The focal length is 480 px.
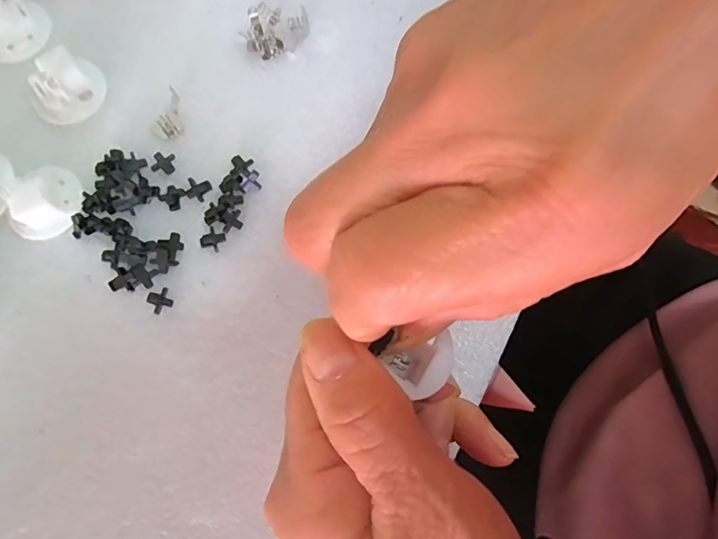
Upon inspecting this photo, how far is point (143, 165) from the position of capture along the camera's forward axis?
204mm

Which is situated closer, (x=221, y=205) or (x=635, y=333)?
(x=221, y=205)

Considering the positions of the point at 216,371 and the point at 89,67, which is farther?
the point at 89,67

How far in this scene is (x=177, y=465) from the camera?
18.4 cm

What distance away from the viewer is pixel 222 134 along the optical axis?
21.0 centimetres

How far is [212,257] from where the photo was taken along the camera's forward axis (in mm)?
198

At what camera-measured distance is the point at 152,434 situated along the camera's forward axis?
0.19 metres

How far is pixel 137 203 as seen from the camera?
20.1 centimetres

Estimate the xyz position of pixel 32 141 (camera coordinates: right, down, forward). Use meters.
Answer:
(-0.144, -0.057, 0.211)

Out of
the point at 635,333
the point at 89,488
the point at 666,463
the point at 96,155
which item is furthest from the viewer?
the point at 635,333

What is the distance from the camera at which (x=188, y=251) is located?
19.7 cm

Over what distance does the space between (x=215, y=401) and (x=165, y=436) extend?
23 mm

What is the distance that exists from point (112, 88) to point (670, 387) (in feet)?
1.08

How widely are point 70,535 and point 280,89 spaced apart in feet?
0.65

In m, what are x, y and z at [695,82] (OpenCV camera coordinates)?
(0.058, -0.032, 0.082)

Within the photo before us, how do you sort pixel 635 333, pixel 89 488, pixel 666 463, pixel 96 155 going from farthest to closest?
1. pixel 635 333
2. pixel 666 463
3. pixel 96 155
4. pixel 89 488

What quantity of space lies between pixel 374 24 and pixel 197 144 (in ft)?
0.32

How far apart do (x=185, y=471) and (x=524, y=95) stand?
0.18 m

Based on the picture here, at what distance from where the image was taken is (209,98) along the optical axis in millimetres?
213

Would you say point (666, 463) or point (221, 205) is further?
point (666, 463)

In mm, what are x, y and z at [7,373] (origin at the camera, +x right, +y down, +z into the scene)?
(-141, 42, 191)

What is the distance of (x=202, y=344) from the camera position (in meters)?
0.19
